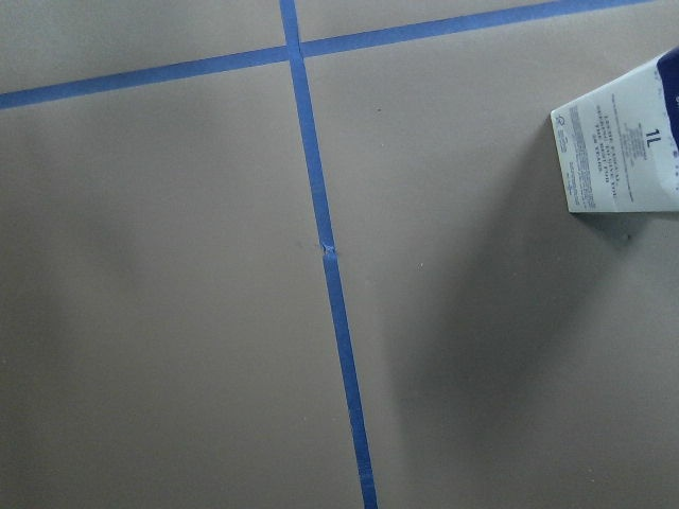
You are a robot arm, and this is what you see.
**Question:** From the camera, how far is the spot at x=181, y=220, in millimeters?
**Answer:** 332

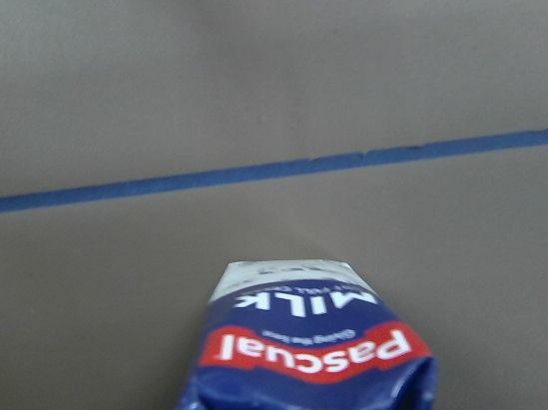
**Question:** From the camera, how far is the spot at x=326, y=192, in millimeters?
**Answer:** 286

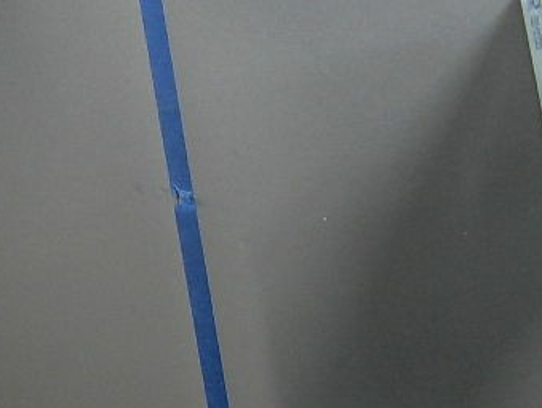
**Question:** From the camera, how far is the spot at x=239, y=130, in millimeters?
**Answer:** 332

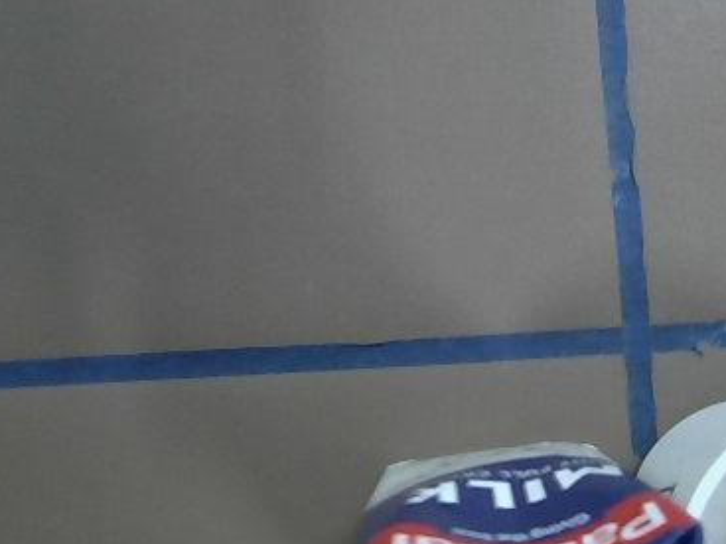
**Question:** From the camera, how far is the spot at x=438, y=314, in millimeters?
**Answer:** 321

